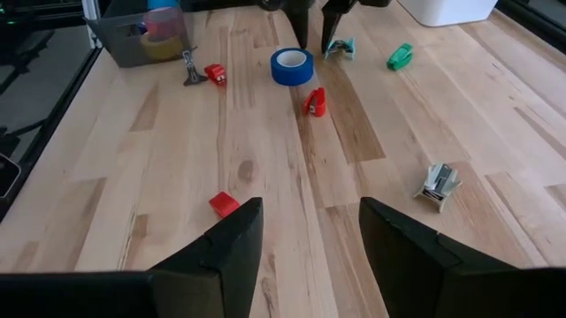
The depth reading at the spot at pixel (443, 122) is 0.342 m.
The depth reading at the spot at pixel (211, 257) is 0.063 m.
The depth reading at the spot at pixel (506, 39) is 0.451 m.
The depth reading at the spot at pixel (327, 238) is 0.256 m.
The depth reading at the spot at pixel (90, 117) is 0.388 m.
